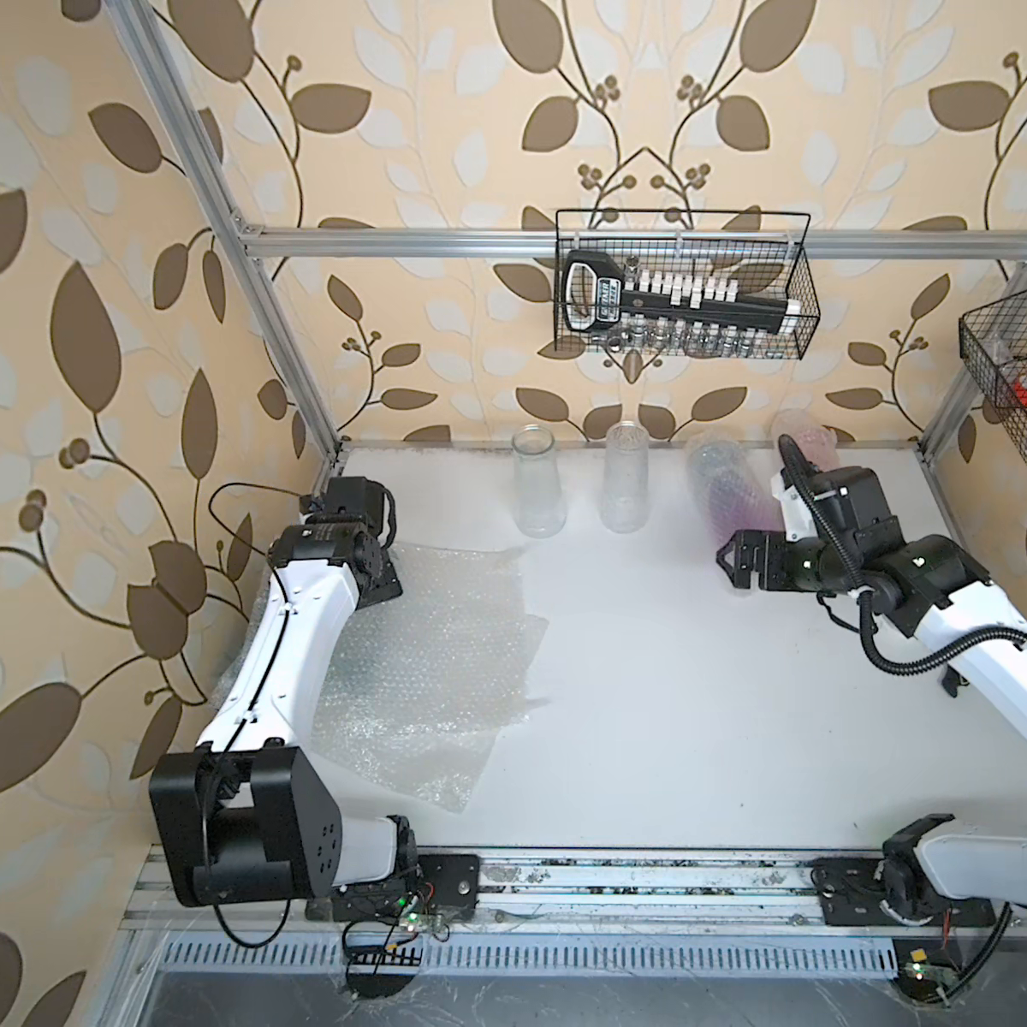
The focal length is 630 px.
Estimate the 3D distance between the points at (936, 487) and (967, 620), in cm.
83.1
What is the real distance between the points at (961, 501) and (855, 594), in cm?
82.3
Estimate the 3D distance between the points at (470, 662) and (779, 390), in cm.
72.7
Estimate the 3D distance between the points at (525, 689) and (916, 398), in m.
0.884
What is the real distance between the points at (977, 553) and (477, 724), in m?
0.912
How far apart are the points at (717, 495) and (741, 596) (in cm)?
17.0
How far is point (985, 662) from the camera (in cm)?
48.1
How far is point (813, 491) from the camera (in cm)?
60.1
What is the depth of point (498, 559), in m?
1.048
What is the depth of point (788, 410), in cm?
118.7
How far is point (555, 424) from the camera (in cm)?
124.0
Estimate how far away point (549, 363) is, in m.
1.117
